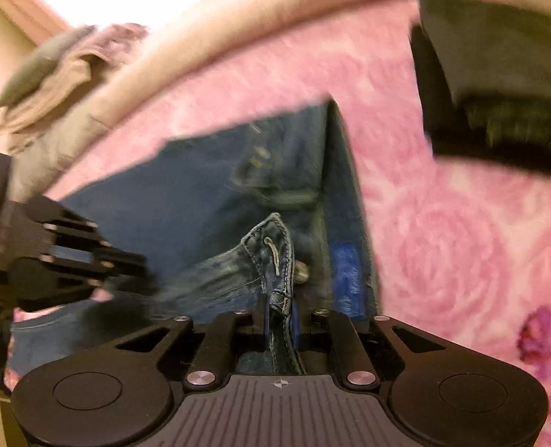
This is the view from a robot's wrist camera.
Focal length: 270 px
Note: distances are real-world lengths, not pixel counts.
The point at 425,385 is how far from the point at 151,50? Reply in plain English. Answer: 709 mm
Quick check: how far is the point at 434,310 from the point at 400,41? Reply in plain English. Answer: Roughly 356 mm.
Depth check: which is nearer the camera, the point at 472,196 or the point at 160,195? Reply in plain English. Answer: The point at 472,196, I think.
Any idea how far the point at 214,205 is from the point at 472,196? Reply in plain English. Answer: Approximately 233 mm.
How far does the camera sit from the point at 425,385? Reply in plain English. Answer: Depth: 48 mm.
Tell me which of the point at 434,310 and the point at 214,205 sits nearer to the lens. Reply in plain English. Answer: The point at 434,310 is closer to the camera.
